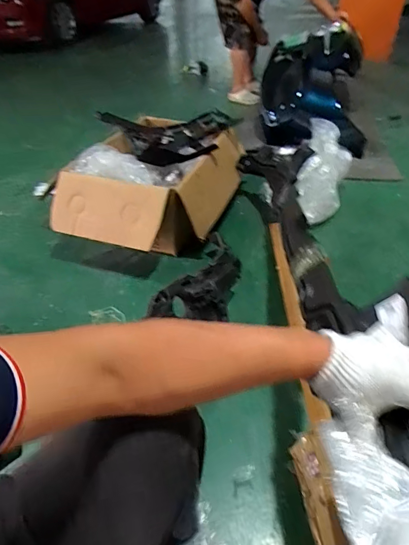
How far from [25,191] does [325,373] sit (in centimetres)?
195.7

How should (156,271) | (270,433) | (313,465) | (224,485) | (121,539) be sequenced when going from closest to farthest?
1. (121,539)
2. (313,465)
3. (224,485)
4. (270,433)
5. (156,271)

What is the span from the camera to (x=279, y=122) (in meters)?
2.198

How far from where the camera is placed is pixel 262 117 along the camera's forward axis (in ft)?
7.657

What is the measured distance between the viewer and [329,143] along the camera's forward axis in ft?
5.692

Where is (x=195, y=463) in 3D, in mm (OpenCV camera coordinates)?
(-10, 222, 441)

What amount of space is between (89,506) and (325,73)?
245.7 cm

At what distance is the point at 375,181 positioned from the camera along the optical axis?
1.856 m

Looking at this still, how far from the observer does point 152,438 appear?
1.315ft

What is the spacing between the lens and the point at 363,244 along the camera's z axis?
135.5 cm

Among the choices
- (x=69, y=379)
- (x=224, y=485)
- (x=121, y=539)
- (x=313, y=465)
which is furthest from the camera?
(x=224, y=485)

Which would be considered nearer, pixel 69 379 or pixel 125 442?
pixel 69 379

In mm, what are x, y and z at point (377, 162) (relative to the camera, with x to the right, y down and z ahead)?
(867, -552, 1906)

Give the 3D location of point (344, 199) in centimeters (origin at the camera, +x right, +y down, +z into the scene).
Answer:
(68.4, -35.8, 185.2)

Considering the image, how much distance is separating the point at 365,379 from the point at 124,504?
0.933ft

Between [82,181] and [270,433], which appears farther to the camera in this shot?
[82,181]

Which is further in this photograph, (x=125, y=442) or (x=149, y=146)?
(x=149, y=146)

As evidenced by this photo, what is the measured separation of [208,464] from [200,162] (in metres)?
1.092

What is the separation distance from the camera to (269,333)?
43.3cm

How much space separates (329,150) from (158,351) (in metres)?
1.554

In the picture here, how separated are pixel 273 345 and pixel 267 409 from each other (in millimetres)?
612

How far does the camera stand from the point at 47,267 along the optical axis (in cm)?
148.1

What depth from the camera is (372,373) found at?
16.07 inches
